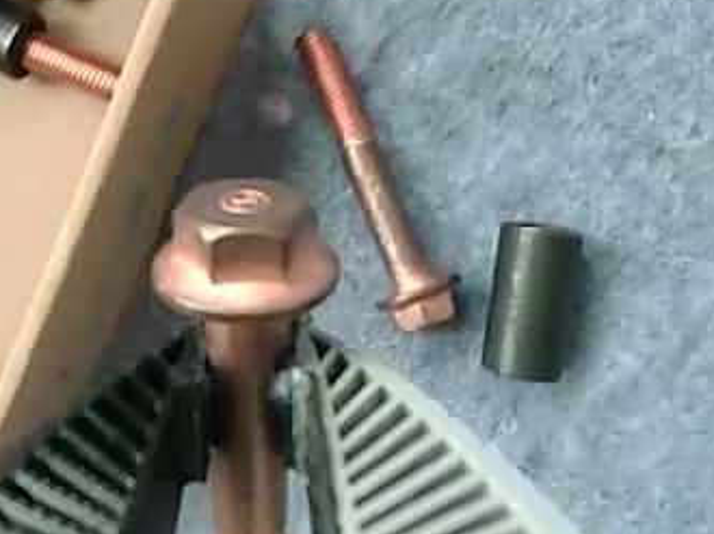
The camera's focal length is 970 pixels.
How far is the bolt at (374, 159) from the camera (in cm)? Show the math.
True size: about 6.9 cm
Opposite edges: (337, 44), (429, 326)
Apparent size = sqrt((429 - 337)^2 + (326 - 44)^2) = 297 px
Distance from the camera = focal length * true size / apparent size = 970 * 6.9 / 297 = 22.5 cm
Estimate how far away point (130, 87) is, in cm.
19.2
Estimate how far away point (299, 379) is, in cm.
12.1
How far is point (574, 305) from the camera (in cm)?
22.4
